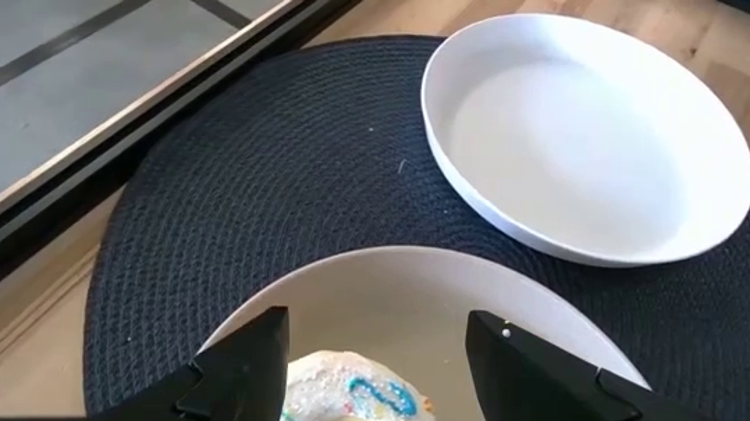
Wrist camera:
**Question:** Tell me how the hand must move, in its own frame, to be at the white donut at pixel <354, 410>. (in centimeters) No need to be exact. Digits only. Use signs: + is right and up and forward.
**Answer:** (-1, -5, 4)

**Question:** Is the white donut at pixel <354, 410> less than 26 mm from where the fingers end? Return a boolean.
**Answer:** false

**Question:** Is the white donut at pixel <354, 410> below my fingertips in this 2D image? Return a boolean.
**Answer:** true

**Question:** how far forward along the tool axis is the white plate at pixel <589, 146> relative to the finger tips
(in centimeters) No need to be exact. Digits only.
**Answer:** 19

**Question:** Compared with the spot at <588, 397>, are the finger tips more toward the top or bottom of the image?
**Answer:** top

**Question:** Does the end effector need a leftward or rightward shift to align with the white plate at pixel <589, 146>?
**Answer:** right

